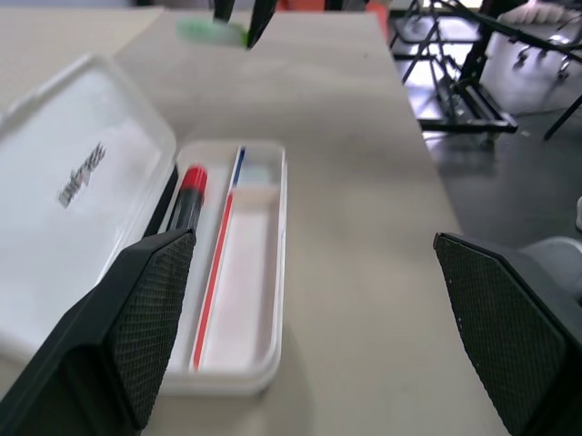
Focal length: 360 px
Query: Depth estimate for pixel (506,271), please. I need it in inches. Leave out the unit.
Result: 2.8
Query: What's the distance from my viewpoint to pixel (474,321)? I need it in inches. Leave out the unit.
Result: 3.2
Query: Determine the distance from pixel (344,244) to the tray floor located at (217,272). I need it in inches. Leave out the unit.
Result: 3.3
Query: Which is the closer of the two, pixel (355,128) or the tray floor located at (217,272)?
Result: tray floor located at (217,272)
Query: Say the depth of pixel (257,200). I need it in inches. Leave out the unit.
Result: 10.7
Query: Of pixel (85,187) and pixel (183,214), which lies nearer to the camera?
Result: pixel (85,187)
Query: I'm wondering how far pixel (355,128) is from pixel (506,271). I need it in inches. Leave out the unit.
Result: 11.8
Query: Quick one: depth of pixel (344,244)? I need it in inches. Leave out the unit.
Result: 9.4
